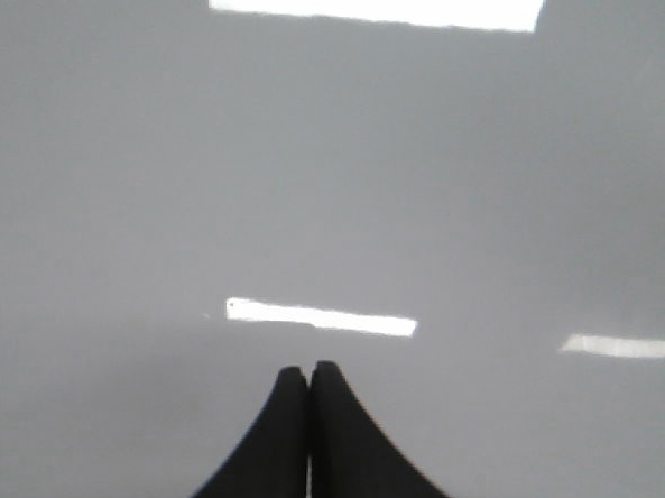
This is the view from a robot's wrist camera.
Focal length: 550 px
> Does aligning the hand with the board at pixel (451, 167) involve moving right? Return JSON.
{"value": true}
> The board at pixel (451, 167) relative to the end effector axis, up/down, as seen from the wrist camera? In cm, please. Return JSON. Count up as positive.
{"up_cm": 3}
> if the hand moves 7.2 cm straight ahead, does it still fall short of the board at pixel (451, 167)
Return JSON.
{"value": true}
